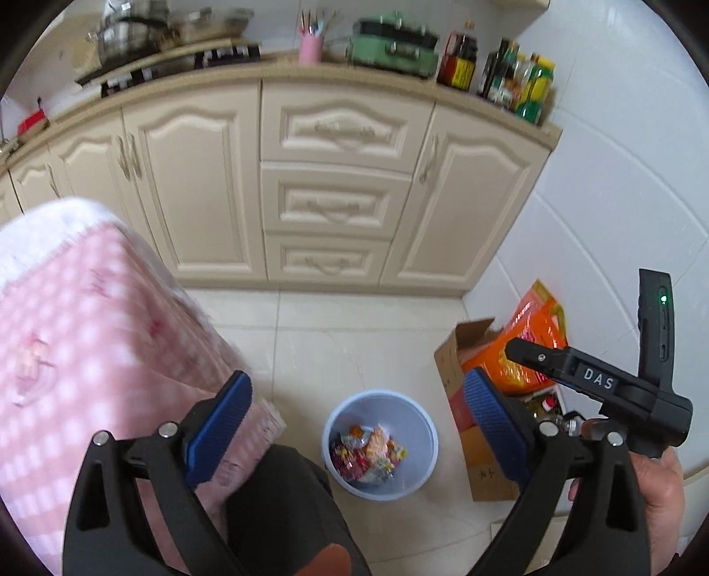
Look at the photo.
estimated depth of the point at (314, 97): 49 cm
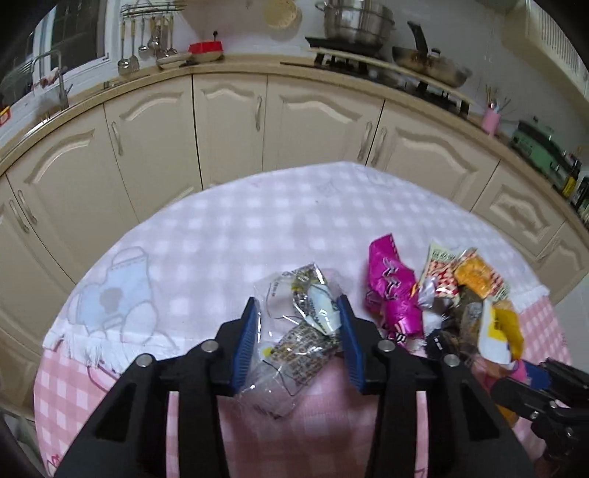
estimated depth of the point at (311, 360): 10 cm
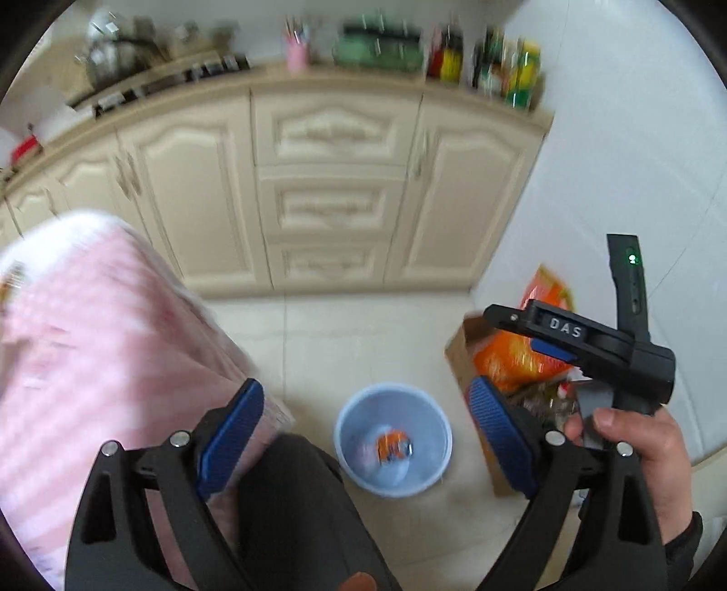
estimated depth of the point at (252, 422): 10 cm
